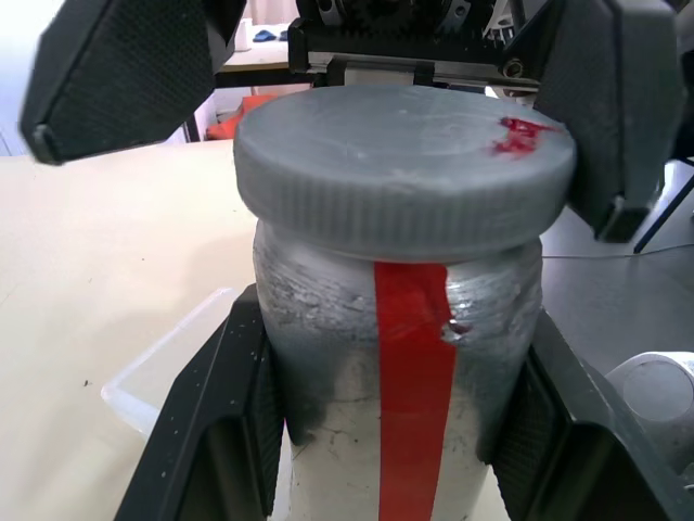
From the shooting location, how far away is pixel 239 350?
6.8 centimetres

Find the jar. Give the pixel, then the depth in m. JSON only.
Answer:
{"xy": [400, 369], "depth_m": 0.059}

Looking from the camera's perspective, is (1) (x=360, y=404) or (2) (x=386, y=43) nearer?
(1) (x=360, y=404)

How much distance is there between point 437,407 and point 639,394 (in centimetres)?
37.4

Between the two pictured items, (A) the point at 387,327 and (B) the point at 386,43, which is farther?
(B) the point at 386,43

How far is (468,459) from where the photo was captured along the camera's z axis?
2.79 inches

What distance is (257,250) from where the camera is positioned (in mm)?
66

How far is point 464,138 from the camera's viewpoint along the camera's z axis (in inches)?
2.40

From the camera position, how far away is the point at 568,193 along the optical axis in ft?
0.20

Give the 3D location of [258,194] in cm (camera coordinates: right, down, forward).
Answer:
(-1.2, -0.9, 5.7)

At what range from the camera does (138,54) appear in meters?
0.07

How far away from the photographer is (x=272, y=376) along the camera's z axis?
71 millimetres

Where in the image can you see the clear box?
[163, 369]

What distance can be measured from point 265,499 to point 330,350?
0.03 metres

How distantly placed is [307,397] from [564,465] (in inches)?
1.53

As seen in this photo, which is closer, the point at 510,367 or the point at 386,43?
the point at 510,367

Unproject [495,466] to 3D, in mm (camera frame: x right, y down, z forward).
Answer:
(28, 38, 78)

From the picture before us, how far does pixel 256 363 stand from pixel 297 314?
0.01 metres

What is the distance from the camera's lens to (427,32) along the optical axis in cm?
10.5
